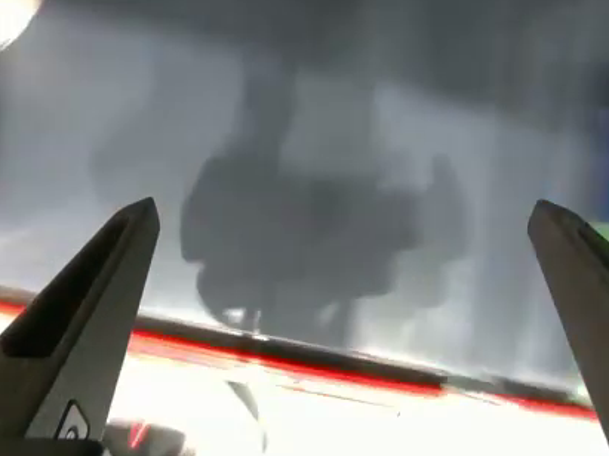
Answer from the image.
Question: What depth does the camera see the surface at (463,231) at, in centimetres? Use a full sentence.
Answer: The camera is separated from the surface at (463,231) by 24.6 centimeters.

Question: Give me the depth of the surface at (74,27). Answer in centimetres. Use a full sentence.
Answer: The camera is separated from the surface at (74,27) by 24.5 centimeters.

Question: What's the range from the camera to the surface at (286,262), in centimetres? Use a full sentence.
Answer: The surface at (286,262) lies at roughly 23.8 centimeters from the camera.

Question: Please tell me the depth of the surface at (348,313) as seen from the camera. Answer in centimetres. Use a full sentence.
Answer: The z-distance from the camera to the surface at (348,313) is 23.8 centimeters.

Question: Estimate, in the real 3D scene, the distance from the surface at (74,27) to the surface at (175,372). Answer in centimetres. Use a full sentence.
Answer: Measured in 3D, the distance from the surface at (74,27) to the surface at (175,372) is 18.0 centimeters.

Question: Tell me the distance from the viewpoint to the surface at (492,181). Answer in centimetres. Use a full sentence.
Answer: The surface at (492,181) has a depth from the camera of 25.1 centimeters.

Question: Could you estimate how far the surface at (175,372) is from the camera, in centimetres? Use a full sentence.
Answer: Relative to the camera, the surface at (175,372) sits at a depth of 24.4 centimeters.

